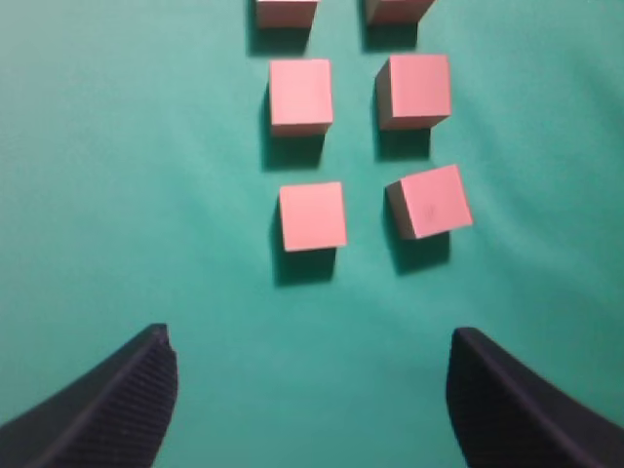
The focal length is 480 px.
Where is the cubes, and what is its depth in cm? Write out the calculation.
Pixel: (312, 215)
Edge pixels: (310, 184), (315, 249)
Apparent size = √((315 − 310)² + (249 − 184)²) = 65 px
Actual size ≈ 3.1 cm
Depth = focal length × actual size ÷ apparent size = 480 × 3.1 ÷ 65 = 22.9 cm
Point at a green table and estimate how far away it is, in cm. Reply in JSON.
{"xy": [127, 195], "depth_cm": 24.8}
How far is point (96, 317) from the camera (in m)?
0.24
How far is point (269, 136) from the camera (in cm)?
25.6
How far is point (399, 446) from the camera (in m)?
0.25
